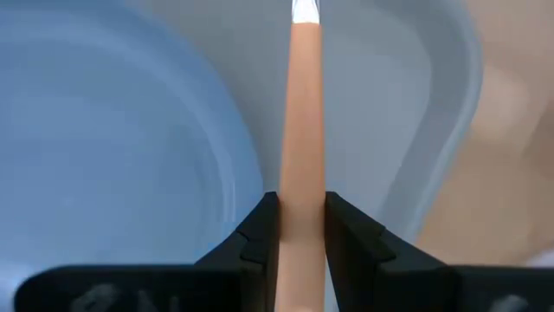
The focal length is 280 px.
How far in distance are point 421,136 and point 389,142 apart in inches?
0.93

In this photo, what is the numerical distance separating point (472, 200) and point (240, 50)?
198 millimetres

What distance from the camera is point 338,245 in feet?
0.272

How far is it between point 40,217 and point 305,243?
180 millimetres

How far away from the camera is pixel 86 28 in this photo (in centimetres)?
16.2

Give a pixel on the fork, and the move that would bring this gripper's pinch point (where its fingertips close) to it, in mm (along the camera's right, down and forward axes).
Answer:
(303,104), offset (-1, -37, -9)

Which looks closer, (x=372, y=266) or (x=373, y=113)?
(x=372, y=266)

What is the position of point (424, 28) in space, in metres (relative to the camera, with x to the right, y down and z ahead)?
(0.098, -0.085, 0.183)

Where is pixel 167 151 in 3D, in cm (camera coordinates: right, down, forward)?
(-7.0, -0.4, 17.9)

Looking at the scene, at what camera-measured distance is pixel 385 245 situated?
0.209 ft

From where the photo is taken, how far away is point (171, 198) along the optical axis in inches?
7.24

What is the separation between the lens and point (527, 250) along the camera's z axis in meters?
0.217

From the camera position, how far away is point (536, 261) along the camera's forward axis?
0.216m

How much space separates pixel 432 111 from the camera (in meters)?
0.191

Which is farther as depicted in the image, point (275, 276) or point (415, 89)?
point (415, 89)

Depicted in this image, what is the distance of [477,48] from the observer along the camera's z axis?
0.192 metres

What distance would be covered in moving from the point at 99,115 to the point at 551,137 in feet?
1.035
